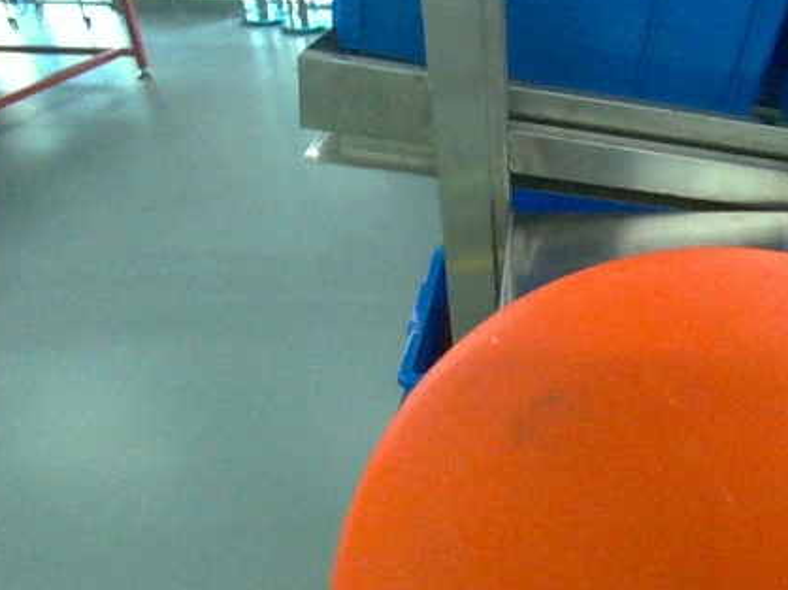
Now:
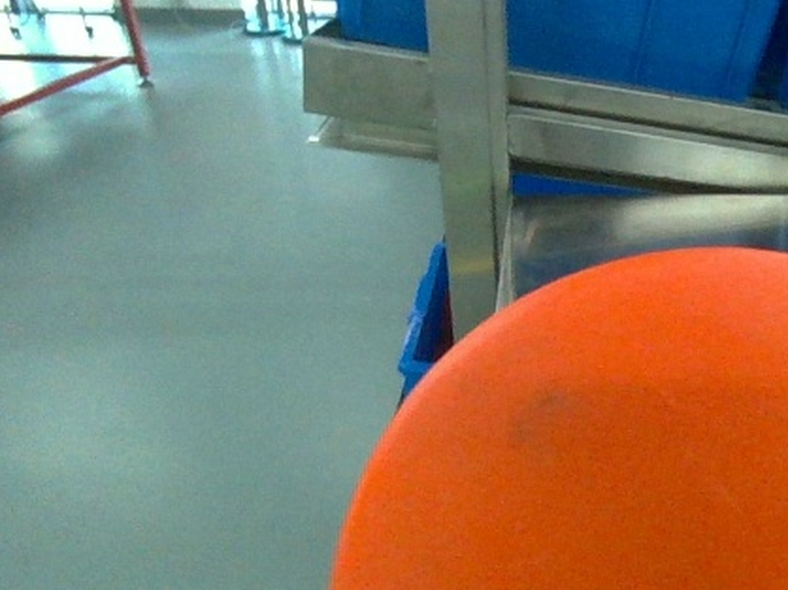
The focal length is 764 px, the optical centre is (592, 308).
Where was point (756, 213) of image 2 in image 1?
[761, 231]
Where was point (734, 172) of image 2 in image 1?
[738, 188]
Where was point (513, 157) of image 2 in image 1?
[514, 173]
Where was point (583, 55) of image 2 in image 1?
[585, 66]
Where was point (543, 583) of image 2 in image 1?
moved
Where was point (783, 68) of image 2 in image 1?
out of view
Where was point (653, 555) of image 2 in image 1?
moved
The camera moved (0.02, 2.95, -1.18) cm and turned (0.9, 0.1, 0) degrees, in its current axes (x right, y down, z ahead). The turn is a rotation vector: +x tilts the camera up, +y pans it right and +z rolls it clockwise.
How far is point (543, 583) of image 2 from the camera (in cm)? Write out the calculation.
In image 1: it moved, so can't triangulate
Depth ≈ 6.3 cm
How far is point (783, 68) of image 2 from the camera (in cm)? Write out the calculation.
In image 1: out of view, so can't triangulate
Depth ≈ 87.1 cm
